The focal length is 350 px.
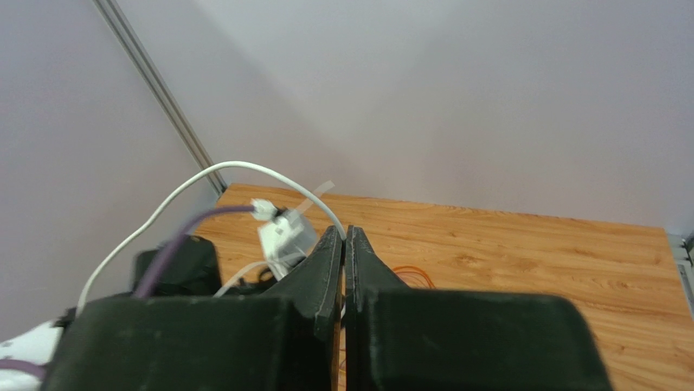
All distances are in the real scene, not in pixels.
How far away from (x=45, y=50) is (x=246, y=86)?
39.3 centimetres

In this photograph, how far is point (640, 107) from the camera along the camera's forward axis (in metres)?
0.554

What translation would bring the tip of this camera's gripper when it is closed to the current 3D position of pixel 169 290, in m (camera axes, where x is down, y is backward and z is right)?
(0.060, -0.129, -0.138)

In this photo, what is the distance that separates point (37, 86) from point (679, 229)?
1304 millimetres

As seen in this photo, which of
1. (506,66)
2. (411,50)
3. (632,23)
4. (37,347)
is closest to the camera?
(37,347)

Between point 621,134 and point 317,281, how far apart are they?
2.337 feet

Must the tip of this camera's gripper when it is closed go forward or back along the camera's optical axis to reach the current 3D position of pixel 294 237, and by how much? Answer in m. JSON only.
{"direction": "forward", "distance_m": 0.168}

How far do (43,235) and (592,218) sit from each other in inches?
45.62

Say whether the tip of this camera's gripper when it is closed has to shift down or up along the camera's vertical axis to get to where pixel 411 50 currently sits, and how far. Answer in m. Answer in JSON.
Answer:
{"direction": "up", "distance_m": 0.273}

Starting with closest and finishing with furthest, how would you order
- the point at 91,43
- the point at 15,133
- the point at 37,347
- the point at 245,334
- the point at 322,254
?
the point at 245,334 < the point at 322,254 < the point at 37,347 < the point at 15,133 < the point at 91,43

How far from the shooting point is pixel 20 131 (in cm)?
67.1

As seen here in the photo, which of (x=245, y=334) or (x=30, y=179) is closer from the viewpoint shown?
(x=245, y=334)

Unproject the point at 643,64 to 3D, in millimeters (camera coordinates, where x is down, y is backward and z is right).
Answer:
(-191, -512, 445)

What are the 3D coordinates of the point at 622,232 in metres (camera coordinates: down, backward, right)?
(0.077, -0.706, 0.572)

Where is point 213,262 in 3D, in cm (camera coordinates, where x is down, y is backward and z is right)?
(5.9, -30.5, -11.2)

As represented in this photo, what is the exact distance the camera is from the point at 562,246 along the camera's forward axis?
715 mm

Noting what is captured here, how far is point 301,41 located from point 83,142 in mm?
539

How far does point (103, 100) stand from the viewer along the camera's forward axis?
80.4 cm

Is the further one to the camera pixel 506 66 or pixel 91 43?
pixel 91 43

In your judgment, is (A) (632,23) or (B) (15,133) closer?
(A) (632,23)

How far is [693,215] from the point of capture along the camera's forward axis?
65.2 centimetres

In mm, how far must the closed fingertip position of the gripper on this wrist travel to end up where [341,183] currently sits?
799

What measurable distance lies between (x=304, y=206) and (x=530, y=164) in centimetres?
55.7

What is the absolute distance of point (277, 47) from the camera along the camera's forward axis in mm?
715

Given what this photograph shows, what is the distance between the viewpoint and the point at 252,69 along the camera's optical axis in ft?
2.557

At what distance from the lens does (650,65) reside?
1.674ft

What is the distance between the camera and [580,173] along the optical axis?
673 millimetres
